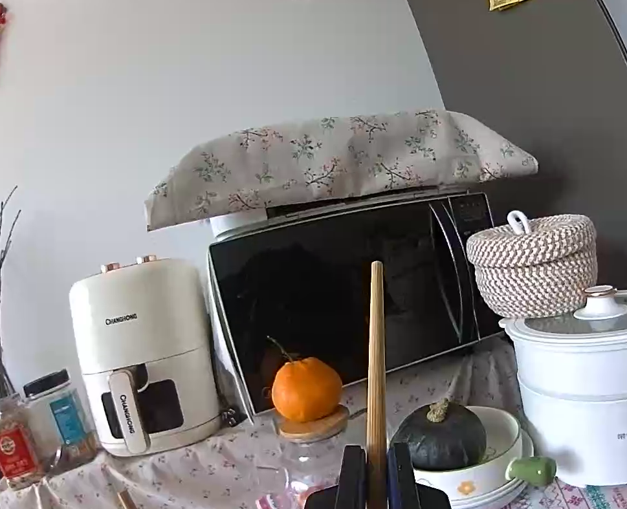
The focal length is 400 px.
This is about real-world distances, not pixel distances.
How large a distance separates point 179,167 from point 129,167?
0.43 m

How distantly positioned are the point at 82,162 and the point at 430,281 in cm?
80.2

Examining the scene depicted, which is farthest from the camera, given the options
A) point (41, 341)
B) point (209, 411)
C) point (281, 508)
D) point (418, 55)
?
point (418, 55)

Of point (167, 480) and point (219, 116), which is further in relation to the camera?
point (219, 116)

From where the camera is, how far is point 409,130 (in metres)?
0.59

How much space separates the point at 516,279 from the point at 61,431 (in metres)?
0.70

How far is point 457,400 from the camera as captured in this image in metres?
0.60

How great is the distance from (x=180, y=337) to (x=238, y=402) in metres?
0.14

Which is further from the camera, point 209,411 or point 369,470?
point 209,411

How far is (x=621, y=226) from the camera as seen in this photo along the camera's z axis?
1.717 ft

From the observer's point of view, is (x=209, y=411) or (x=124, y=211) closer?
(x=209, y=411)

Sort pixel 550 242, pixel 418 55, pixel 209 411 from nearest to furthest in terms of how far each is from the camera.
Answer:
pixel 550 242 → pixel 209 411 → pixel 418 55

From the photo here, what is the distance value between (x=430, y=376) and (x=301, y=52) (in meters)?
0.83

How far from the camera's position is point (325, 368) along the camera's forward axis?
434 mm

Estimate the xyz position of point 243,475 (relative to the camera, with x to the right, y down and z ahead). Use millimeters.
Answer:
(-117, 325, 532)

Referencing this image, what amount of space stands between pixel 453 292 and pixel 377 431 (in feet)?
1.72

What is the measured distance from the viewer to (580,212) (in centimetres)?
61.2

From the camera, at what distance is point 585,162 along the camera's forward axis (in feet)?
1.89

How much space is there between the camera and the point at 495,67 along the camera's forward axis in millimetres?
744

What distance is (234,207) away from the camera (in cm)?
49.6

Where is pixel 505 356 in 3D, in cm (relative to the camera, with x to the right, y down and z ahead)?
(34.5, 17.3, 64.0)

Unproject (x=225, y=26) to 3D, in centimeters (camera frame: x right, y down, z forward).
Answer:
(-25.0, -61.5, 92.0)

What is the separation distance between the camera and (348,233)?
1.862 feet
